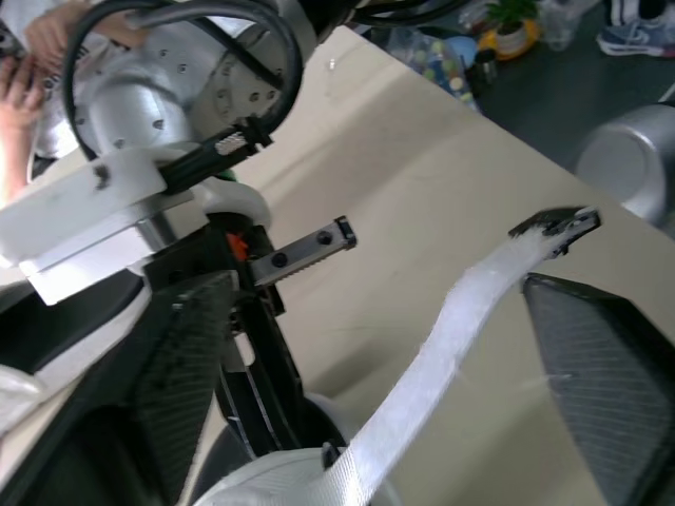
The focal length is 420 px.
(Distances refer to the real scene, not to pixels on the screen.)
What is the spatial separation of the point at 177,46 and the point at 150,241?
0.101m

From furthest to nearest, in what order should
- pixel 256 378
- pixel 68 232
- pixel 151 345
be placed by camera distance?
1. pixel 256 378
2. pixel 68 232
3. pixel 151 345

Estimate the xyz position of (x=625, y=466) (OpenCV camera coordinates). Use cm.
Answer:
(4.6, 3.4, 6.5)

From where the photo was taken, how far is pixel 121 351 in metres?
0.062

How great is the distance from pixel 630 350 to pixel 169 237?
0.111 metres

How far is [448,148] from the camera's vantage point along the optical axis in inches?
10.44

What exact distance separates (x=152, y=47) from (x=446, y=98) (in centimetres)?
19.6

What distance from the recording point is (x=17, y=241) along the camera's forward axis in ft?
0.346

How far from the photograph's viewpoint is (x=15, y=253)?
10.5 cm

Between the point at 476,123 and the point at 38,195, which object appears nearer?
the point at 38,195

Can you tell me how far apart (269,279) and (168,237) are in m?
0.045

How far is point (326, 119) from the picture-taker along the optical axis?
34.7 centimetres

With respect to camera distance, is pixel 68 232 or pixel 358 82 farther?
pixel 358 82

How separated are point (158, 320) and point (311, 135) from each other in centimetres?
29.8

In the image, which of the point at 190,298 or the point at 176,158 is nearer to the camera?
the point at 190,298

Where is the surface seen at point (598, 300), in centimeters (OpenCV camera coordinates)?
(4.6, 0.8, 7.3)

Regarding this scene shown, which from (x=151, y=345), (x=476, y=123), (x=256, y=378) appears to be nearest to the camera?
(x=151, y=345)

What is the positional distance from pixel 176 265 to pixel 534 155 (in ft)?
0.650

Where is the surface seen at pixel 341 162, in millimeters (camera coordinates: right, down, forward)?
(2, -67, 309)

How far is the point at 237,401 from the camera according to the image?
151mm

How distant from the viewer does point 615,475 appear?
0.223ft

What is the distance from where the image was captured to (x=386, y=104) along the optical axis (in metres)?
0.319

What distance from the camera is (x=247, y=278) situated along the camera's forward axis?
149 mm
